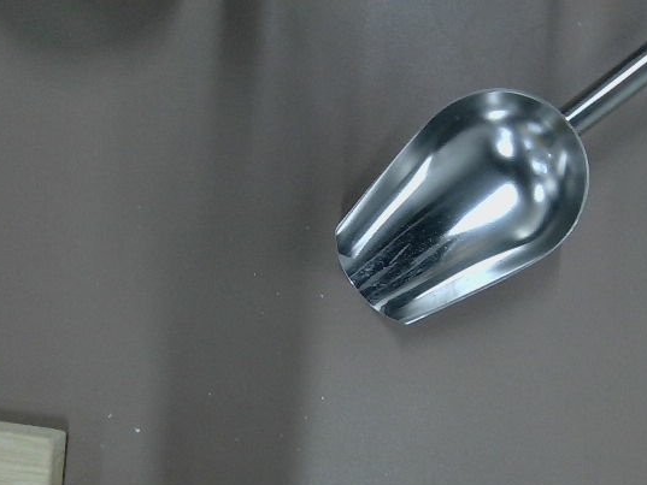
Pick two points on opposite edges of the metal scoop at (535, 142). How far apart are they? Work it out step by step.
Actual size ≈ 7.9 cm
Endpoints: (483, 90), (587, 193)
Size in pixels = sqrt((587 - 483)^2 + (193 - 90)^2) = 146 px
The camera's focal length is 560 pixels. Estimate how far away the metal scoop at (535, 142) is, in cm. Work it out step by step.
Distance from the camera = focal length * actual size / size in pixels = 560 * 7.9 / 146 = 30.3 cm
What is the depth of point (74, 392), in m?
0.351
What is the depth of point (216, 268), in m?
0.346
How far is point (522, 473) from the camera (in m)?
0.344
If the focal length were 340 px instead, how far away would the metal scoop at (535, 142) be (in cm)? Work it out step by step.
Distance from the camera = focal length * actual size / size in pixels = 340 * 7.9 / 146 = 18.4 cm
